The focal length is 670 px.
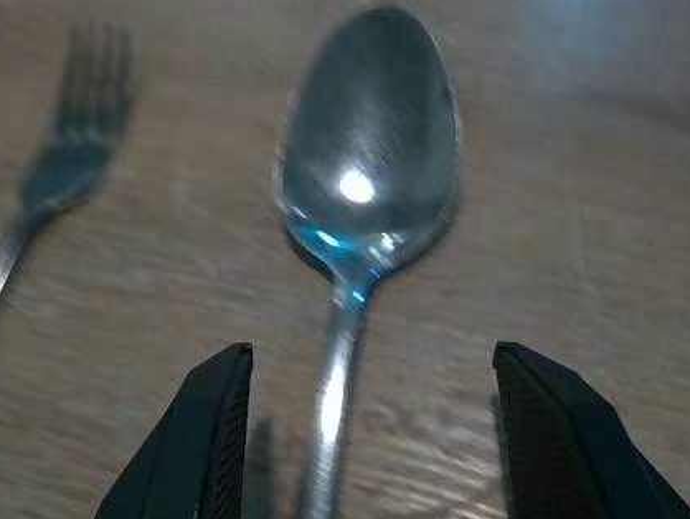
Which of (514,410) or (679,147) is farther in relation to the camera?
(679,147)

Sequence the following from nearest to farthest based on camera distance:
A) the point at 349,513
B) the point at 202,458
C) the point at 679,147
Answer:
the point at 202,458 < the point at 349,513 < the point at 679,147

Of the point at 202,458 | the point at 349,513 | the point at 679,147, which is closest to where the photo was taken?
the point at 202,458

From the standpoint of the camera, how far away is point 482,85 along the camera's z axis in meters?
0.170

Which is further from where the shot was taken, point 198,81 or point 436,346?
point 198,81

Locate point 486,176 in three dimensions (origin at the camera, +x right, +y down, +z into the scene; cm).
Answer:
(3.1, -1.9, 15.1)

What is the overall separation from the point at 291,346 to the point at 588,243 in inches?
2.53

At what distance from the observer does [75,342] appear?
0.132 m

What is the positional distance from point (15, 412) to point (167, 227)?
51 millimetres

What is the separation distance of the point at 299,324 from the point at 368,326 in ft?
0.045

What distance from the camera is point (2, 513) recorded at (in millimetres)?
110

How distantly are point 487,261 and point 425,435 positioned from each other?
0.132ft

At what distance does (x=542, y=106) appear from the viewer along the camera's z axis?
165 millimetres

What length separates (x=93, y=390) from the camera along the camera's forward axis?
0.125 meters

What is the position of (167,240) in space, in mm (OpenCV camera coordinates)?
(-40, -4, 147)

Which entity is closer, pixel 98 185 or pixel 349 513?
pixel 349 513

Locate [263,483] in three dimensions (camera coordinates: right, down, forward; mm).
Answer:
(-14, 37, 111)

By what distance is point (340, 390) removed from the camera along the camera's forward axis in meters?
0.118

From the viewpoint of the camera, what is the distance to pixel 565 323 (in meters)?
0.129

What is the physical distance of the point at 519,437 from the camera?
0.307ft

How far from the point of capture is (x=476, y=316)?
0.131 meters

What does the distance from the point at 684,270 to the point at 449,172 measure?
0.049 metres

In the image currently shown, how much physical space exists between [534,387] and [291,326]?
54 mm
